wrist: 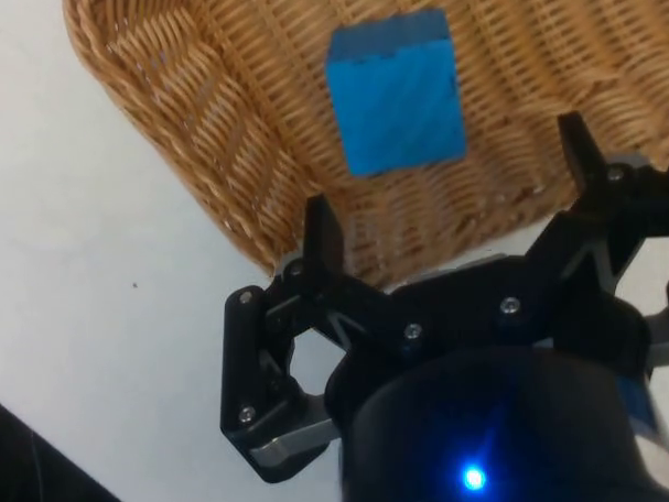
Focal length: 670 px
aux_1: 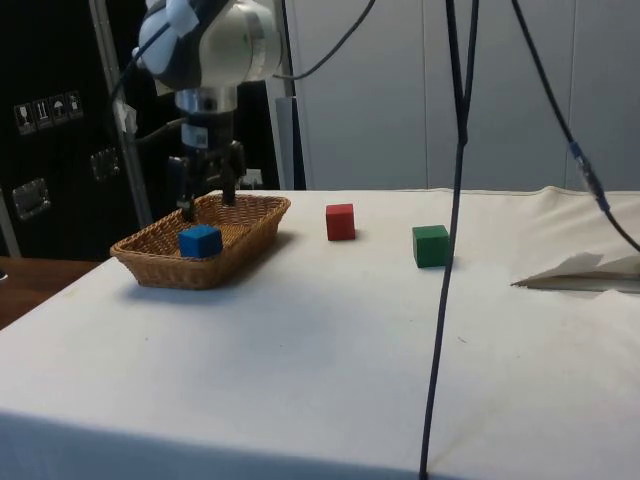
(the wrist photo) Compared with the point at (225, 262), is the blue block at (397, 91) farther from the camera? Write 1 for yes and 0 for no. 0
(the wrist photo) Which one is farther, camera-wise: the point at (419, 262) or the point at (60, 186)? point at (60, 186)
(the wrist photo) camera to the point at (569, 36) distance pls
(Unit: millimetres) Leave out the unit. 296
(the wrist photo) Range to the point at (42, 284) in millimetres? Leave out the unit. 419
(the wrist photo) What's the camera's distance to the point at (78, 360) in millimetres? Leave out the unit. 452
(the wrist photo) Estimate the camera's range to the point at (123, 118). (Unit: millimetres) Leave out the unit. 352
